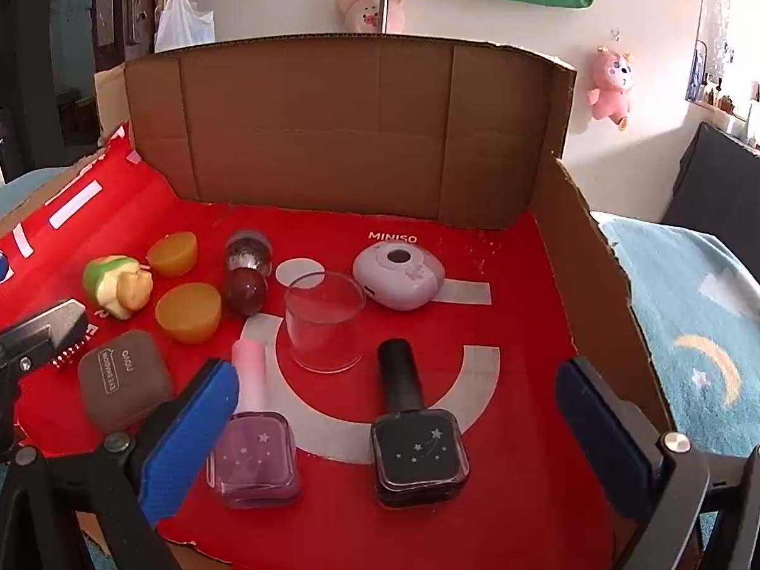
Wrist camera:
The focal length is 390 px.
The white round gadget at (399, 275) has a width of 50mm.
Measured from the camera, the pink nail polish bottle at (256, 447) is 121mm away.
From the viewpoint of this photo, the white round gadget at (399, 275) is 209mm away.
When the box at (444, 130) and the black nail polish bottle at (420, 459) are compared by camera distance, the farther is the box.
